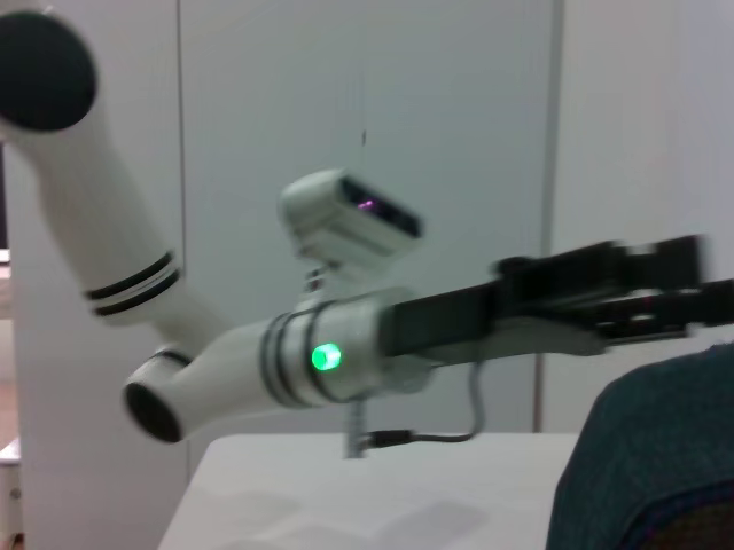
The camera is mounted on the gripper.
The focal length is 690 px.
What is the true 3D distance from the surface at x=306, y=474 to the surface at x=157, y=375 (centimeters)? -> approximately 21.6 cm
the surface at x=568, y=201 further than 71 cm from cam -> yes
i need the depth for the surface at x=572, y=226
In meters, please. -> approximately 1.198 m
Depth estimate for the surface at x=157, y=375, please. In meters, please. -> approximately 0.501 m
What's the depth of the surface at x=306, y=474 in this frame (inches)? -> approximately 25.9 in
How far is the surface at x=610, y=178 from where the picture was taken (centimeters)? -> approximately 106.7 cm
